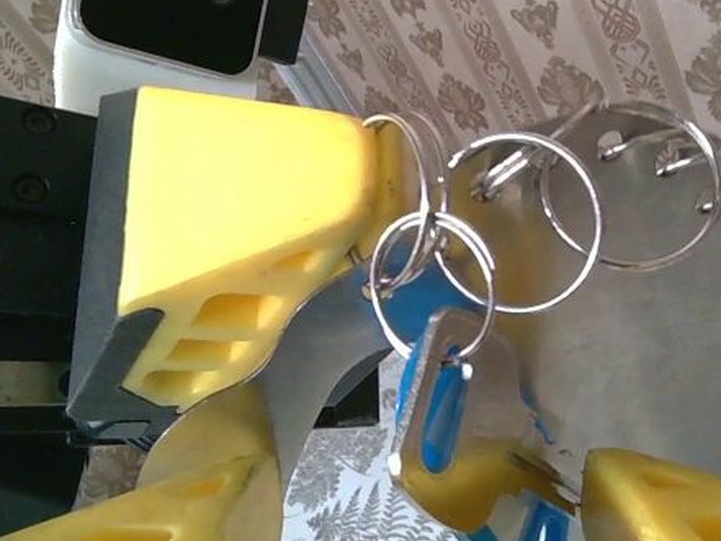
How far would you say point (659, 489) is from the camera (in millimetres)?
74

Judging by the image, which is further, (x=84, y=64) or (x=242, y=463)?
(x=84, y=64)

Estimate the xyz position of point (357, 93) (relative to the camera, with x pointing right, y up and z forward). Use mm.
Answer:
(-3, 216, 774)

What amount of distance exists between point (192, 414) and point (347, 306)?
34 mm

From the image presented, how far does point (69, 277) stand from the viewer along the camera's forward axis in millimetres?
137

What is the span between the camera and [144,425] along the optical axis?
121 millimetres

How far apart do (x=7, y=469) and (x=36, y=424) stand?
0.285ft

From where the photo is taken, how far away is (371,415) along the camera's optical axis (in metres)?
0.166

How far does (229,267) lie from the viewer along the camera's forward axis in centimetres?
8.5

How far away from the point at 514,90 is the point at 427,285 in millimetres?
522

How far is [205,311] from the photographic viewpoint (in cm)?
9.5

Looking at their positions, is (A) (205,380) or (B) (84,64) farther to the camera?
(B) (84,64)

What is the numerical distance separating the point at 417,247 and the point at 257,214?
2.1 centimetres

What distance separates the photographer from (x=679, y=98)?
44.4 centimetres

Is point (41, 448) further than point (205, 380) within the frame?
Yes

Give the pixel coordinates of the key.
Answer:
(460, 443)

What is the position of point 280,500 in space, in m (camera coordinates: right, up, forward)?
(-0.012, -0.034, 0.098)

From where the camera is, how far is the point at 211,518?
0.074m

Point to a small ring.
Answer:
(429, 263)
